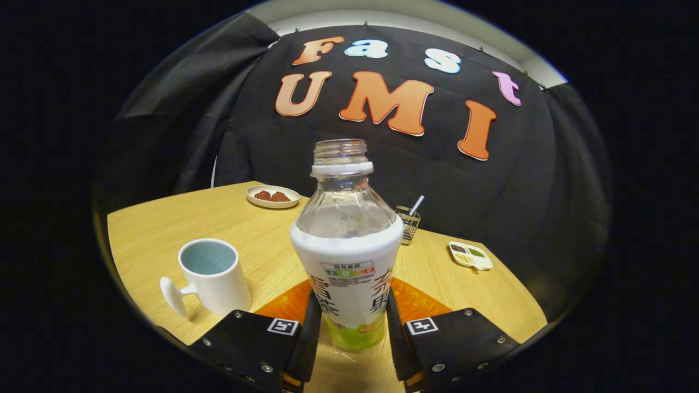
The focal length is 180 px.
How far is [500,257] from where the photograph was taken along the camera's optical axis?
600 mm

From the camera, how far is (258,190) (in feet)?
1.97

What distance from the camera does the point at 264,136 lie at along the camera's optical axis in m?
0.74

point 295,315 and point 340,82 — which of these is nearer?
point 295,315

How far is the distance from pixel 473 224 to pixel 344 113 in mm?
731

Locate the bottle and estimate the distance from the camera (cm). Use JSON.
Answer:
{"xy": [347, 256], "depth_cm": 7.1}

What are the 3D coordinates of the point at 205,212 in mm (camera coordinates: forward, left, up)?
(379, 423, -28)

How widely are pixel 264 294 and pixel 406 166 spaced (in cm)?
61.2

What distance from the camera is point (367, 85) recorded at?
584 mm

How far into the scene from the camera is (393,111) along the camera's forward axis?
0.59 m

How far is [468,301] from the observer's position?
25.6cm

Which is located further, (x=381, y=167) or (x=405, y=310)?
(x=381, y=167)

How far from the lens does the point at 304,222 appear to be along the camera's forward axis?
8.1 centimetres

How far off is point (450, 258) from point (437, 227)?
0.26 metres

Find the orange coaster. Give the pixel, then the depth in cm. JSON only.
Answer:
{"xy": [415, 303], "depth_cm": 9.4}

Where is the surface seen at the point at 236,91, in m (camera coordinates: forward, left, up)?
(0.677, 0.711, 0.775)

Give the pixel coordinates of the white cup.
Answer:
(211, 275)

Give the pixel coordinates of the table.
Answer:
[164,230]

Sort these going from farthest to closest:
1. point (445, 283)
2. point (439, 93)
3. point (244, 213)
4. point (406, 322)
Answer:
point (439, 93) → point (244, 213) → point (445, 283) → point (406, 322)

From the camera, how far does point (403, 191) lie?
0.65 meters

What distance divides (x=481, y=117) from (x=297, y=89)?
2.737 ft
